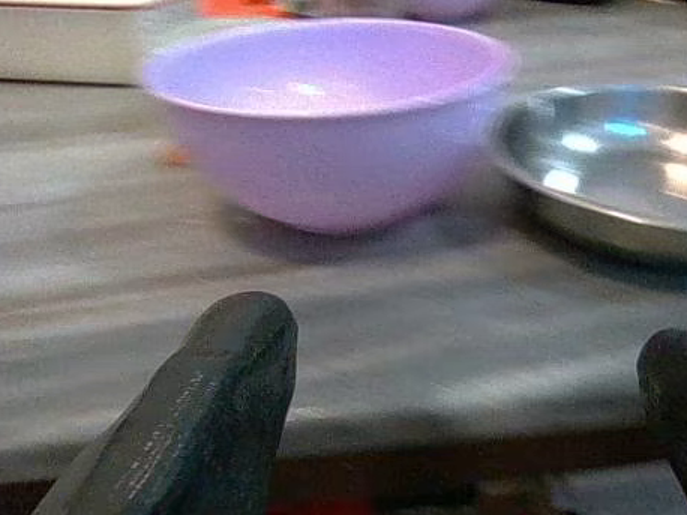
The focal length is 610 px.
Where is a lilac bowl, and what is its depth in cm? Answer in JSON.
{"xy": [335, 126], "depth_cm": 18.7}
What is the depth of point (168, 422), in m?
0.064
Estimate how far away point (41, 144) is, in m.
0.337
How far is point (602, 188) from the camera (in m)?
0.270
